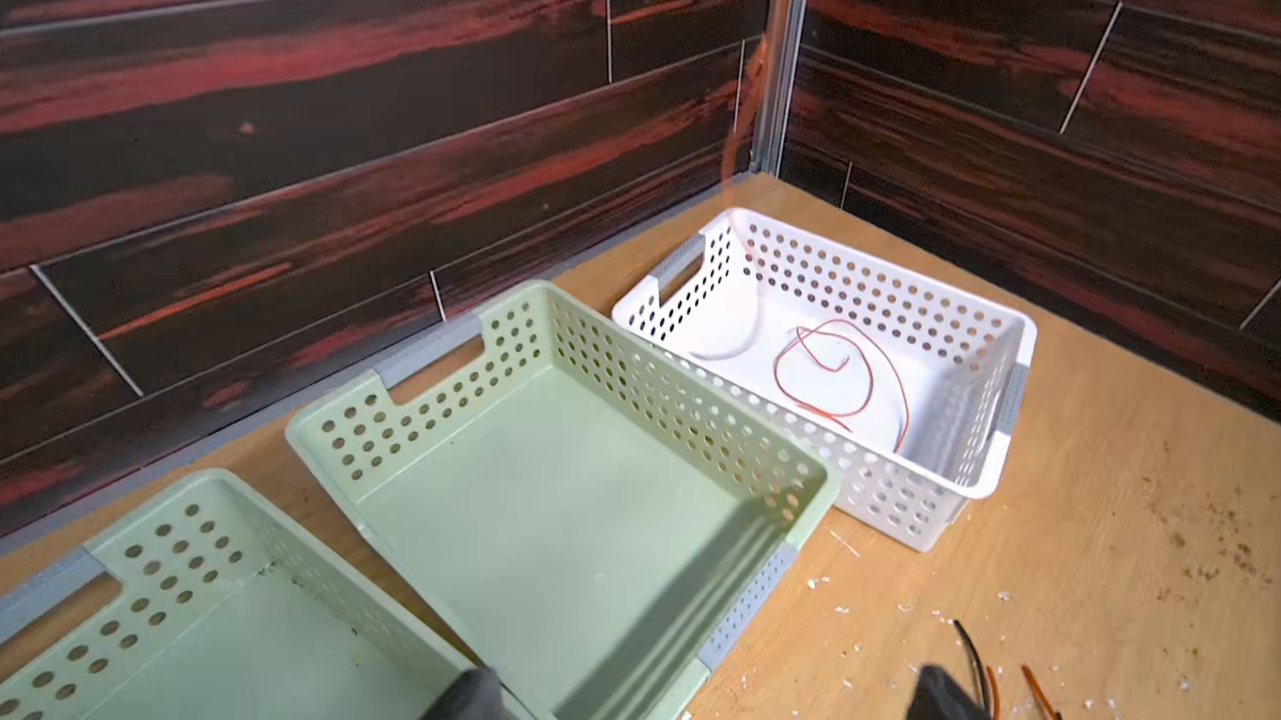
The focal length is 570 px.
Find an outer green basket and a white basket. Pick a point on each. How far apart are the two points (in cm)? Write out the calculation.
Outer green basket: pixel (588, 505), depth ~ 42.5 cm
White basket: pixel (776, 277), depth ~ 58.8 cm
Difference in the image plane ~ 24.4 cm
Depth difference = 58.8 - 42.5 = 16.3 cm
Total distance = sqrt(difference in the image plane**2 + depth difference**2) = sqrt(24.4**2 + 16.3**2) = 29.3 cm
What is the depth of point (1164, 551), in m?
0.432
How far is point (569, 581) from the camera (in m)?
0.384
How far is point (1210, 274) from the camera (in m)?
0.559
